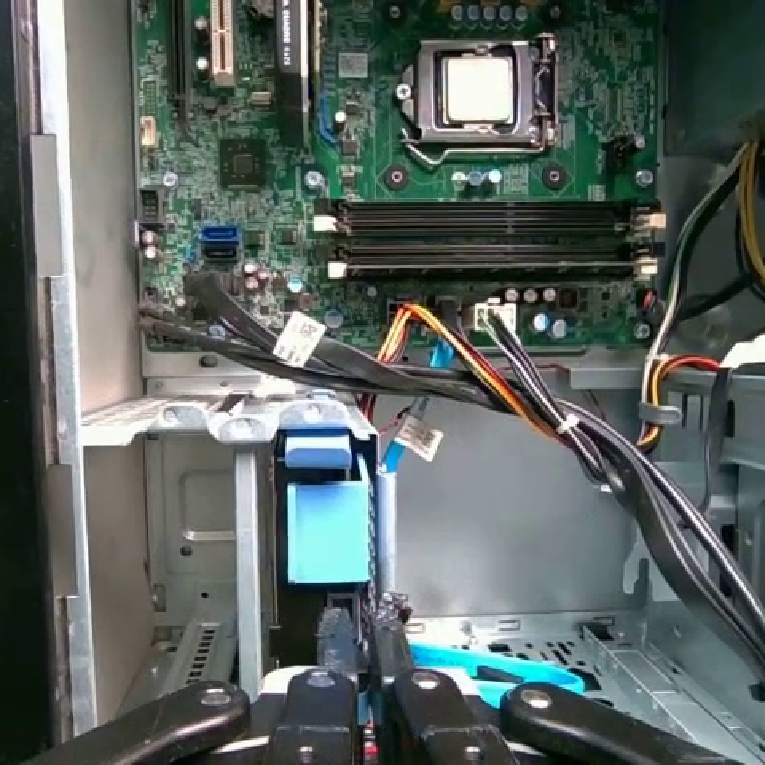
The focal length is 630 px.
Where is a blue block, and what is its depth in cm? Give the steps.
Position in the image: (327, 513)
Endpoints: (328, 483), (328, 582)
Apparent size = 582 − 483 = 99 px
True size ≈ 2.6 cm
Distance = focal length × true size ÷ apparent size = 630 × 2.6 ÷ 99 = 16.5 cm
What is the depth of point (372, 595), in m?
0.171
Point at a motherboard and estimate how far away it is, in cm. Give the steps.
Position in the image: (356, 158)
Endpoints: (139, 175), (654, 175)
Apparent size = 654 − 139 = 515 px
True size ≈ 24.1 cm
Distance = focal length × true size ÷ apparent size = 630 × 24.1 ÷ 515 = 29.5 cm
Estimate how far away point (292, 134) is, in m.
0.252
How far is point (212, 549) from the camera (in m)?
0.317
